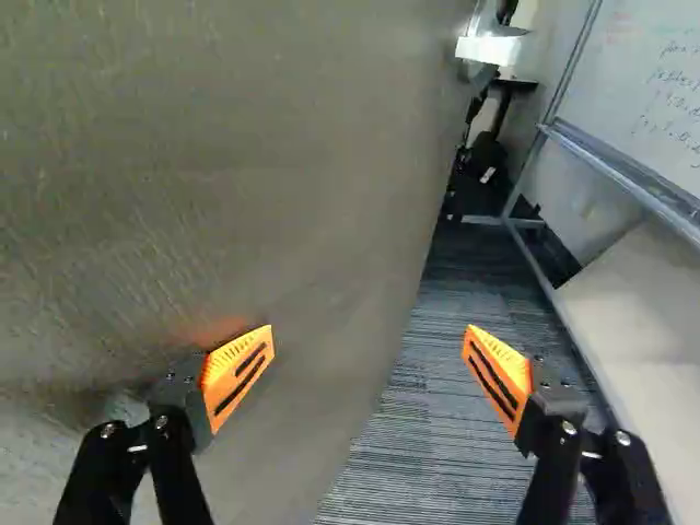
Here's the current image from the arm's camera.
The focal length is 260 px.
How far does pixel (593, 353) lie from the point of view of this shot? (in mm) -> 1063 mm
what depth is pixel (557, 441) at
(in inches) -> 3.8 in
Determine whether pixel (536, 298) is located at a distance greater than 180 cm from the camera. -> nope
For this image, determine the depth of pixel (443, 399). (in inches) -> 38.3 in
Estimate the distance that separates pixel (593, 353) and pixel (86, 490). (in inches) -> 58.0 in
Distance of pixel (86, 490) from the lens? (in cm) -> 7.9 cm
